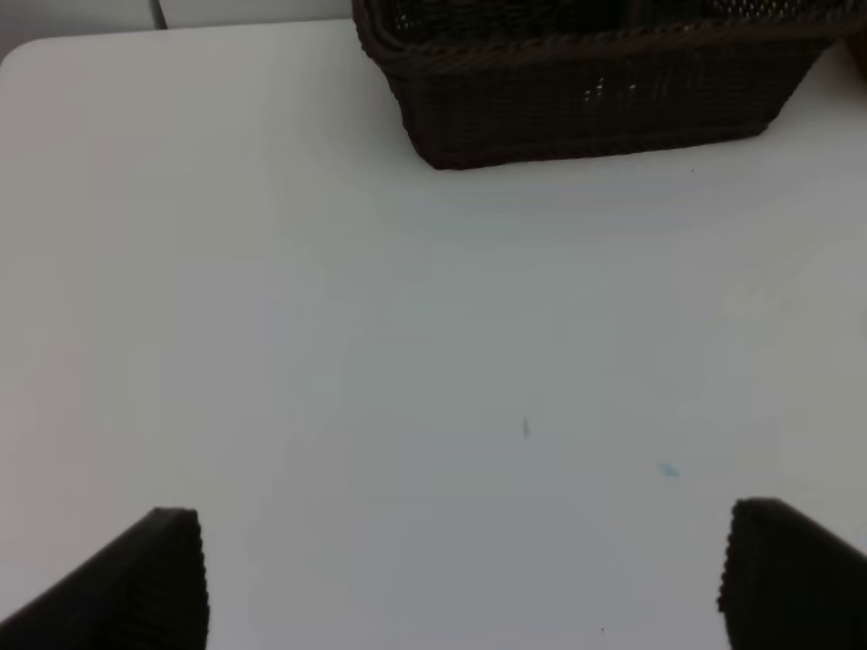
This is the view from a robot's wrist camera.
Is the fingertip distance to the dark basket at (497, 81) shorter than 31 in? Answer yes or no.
Yes

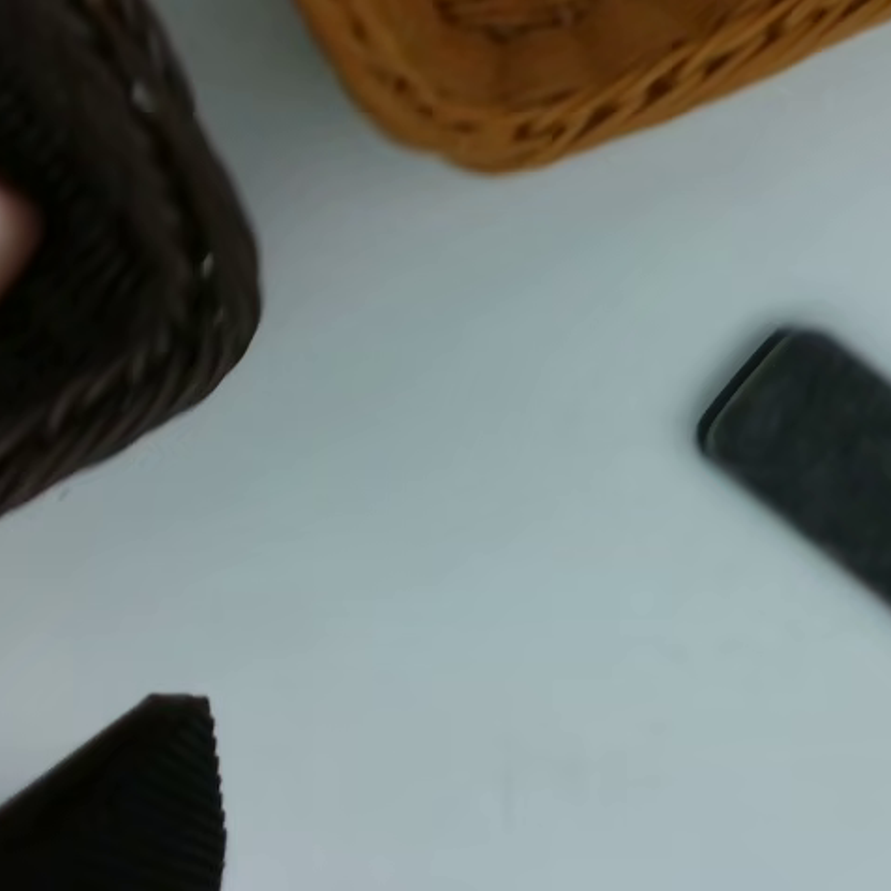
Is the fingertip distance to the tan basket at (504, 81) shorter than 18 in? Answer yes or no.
Yes

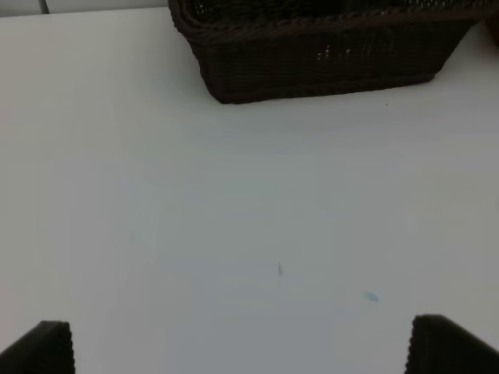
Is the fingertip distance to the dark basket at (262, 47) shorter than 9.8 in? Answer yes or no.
No

